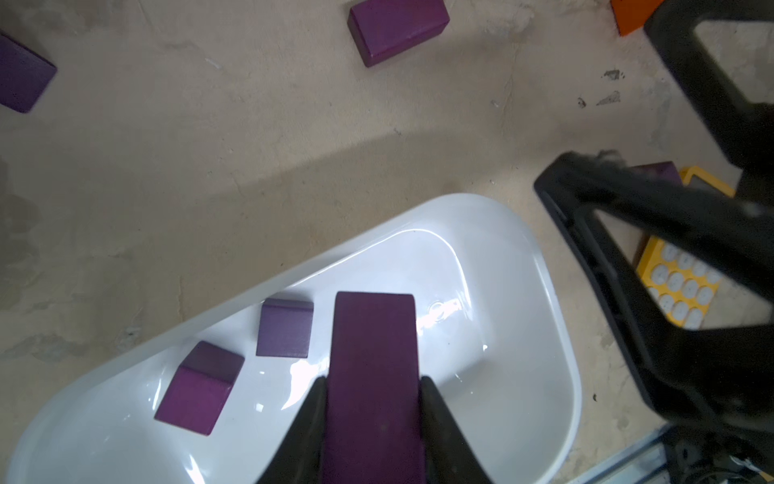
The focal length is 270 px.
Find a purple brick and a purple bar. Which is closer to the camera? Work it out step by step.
Purple brick: at (286, 316), depth ≈ 15.9 cm
Purple bar: at (375, 451), depth ≈ 7.5 cm
Compare the depths: 7.5 < 15.9
Closer: purple bar
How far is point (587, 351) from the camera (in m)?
0.232
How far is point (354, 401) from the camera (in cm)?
8.1
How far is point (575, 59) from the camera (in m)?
0.208
